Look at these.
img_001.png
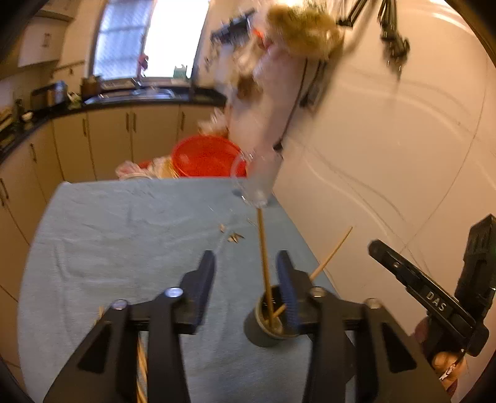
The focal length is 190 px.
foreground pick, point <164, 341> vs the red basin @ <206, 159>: Point <164, 341>.
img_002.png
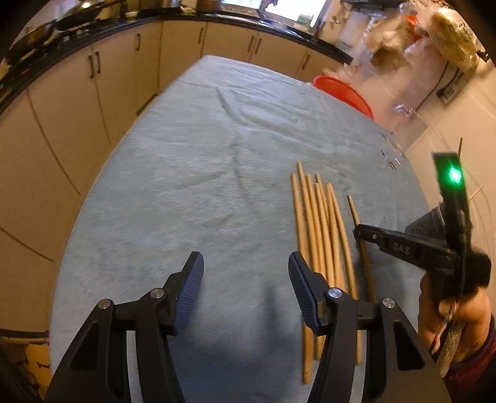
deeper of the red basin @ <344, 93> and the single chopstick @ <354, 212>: The red basin.
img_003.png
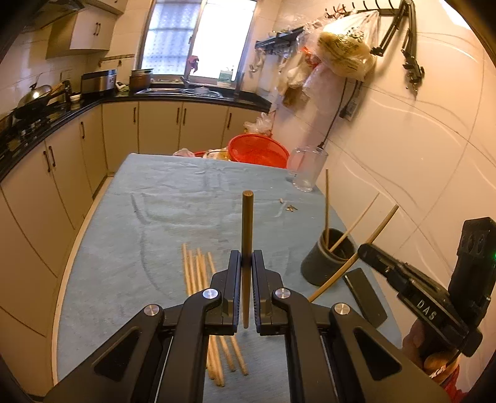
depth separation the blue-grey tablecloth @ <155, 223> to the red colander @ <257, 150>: 73.8 cm.
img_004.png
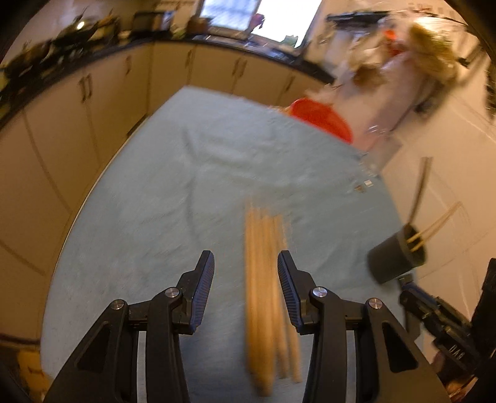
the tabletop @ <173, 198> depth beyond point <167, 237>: 3.4 cm.
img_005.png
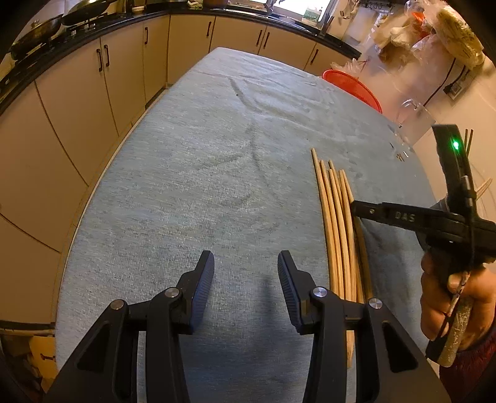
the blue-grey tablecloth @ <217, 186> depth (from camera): 18.2 cm.
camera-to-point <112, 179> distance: 15.5 cm.
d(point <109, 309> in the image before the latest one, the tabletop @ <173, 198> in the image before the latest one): 20.0 cm.
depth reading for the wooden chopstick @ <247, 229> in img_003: 10.6 cm.
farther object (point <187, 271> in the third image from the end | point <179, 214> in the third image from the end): Point <179, 214> in the third image from the end.
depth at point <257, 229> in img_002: 18.4 cm.
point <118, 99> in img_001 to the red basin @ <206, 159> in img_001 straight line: 92.4 cm.
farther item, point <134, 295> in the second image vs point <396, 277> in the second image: Point <396, 277> in the second image.
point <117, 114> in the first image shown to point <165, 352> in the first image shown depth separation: 96.6 cm.
